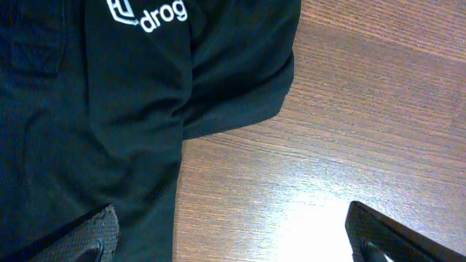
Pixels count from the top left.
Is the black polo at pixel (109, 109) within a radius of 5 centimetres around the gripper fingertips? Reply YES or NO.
NO
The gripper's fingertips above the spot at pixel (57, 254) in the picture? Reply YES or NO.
YES
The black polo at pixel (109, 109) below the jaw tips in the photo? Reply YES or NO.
NO
